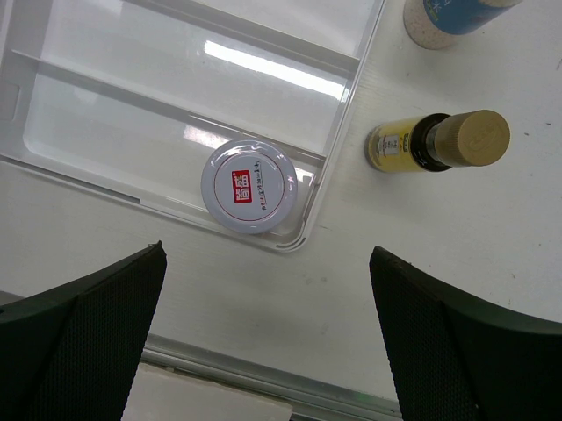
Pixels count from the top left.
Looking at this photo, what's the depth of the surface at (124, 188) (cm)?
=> 31.2 centimeters
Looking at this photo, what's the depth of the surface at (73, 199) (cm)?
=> 31.8 centimeters
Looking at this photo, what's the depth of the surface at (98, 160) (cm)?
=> 30.9 centimeters
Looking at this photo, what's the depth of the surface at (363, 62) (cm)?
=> 26.8 centimeters
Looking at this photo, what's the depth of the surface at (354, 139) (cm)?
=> 31.7 centimeters
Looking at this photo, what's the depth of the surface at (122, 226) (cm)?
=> 32.4 centimeters
